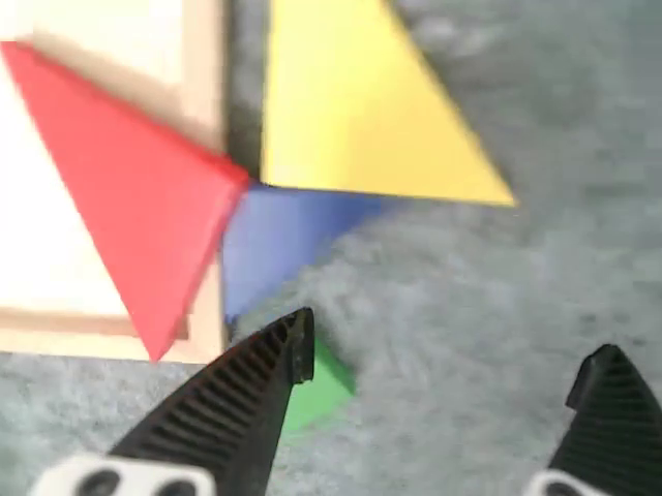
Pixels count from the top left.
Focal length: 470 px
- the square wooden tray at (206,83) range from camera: 11.8 cm
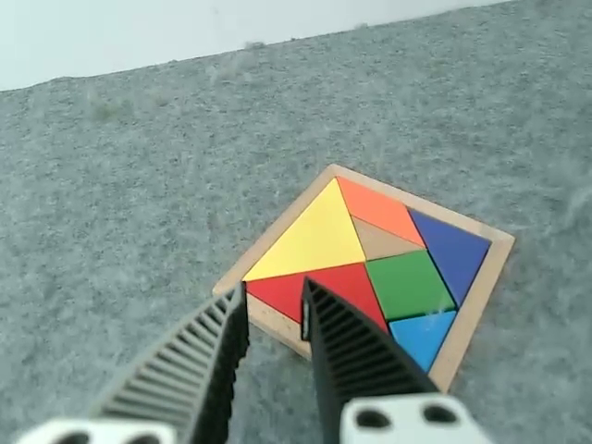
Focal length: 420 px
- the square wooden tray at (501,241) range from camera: 23.2 cm
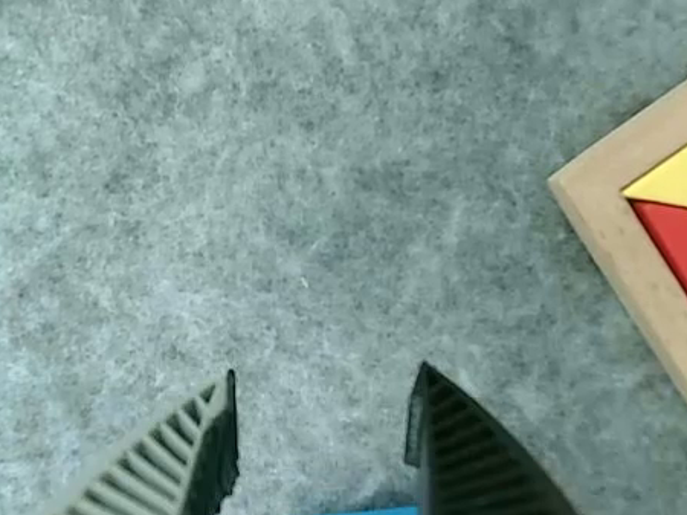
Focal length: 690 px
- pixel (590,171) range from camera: 15.3 cm
